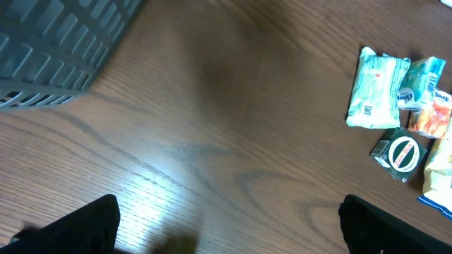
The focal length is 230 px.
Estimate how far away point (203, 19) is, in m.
0.330
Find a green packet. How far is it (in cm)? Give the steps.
Location: (397, 152)
Opposite edges: (382, 137), (415, 168)
Span in pixels = sqrt((415 - 382)^2 + (168 - 137)^2) = 45 px
True span: about 6.9 cm
Distance from the camera = focal length * true span / span in pixels = 230 * 6.9 / 45 = 35.3 cm
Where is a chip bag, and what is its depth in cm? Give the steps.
Location: (382, 70)
Opposite edges: (372, 127), (386, 55)
Span in pixels = sqrt((386 - 372)^2 + (127 - 55)^2) = 73 px
True span: about 11.1 cm
Distance from the camera = focal length * true span / span in pixels = 230 * 11.1 / 73 = 35.0 cm
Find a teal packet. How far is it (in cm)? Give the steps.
Location: (419, 83)
Opposite edges: (411, 109), (427, 59)
Span in pixels = sqrt((427 - 411)^2 + (109 - 59)^2) = 52 px
True span: about 7.5 cm
Distance from the camera = focal length * true span / span in pixels = 230 * 7.5 / 52 = 33.2 cm
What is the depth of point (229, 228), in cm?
34.1
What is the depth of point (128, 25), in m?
0.305
